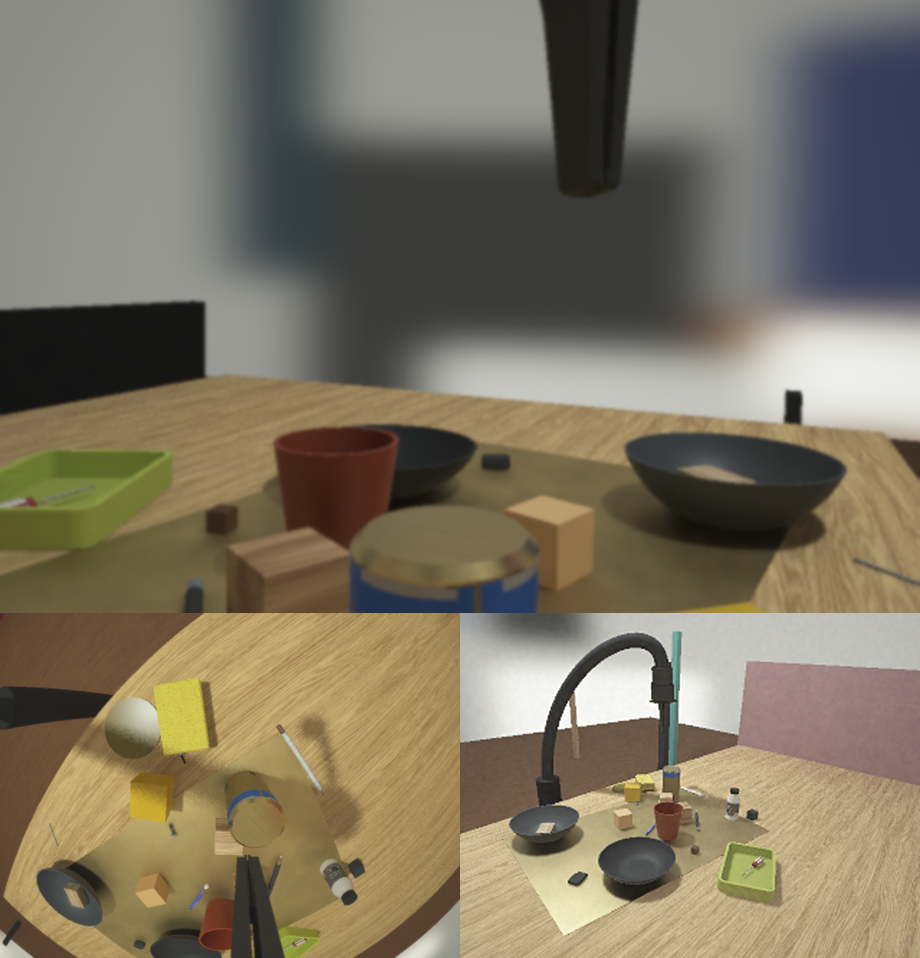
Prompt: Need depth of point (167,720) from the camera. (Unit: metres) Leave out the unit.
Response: 0.284

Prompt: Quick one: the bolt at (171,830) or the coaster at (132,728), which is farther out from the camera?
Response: bolt

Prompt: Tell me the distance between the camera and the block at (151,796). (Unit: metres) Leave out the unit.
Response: 0.297

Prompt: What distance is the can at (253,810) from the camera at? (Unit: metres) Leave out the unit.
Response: 0.238

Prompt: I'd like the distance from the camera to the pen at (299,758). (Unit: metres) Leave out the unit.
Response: 0.341

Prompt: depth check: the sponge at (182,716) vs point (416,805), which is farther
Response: point (416,805)

